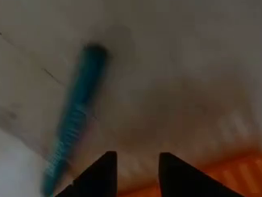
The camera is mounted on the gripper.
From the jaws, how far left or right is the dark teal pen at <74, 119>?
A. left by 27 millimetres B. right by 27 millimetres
A. left by 27 millimetres
